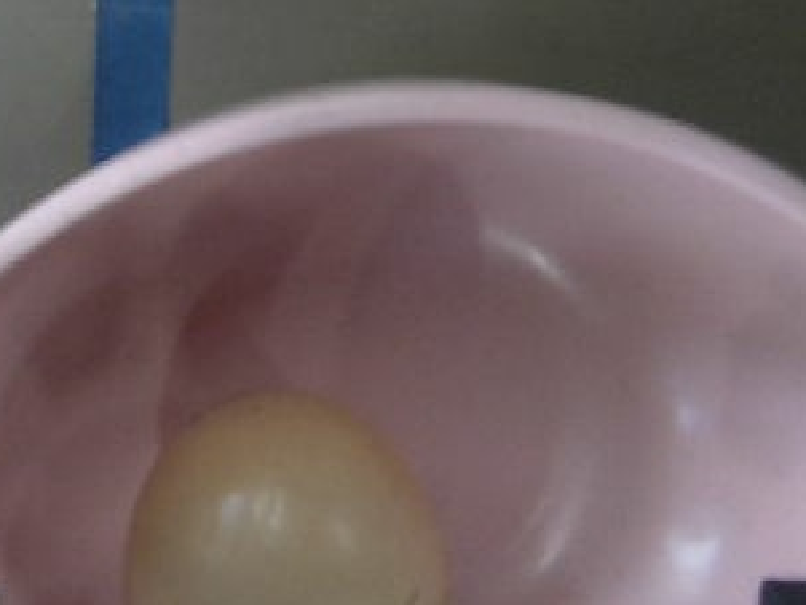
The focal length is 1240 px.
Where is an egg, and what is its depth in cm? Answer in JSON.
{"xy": [285, 547], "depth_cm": 15.7}
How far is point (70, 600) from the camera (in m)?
0.175
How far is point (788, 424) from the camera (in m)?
0.152
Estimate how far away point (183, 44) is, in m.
0.167
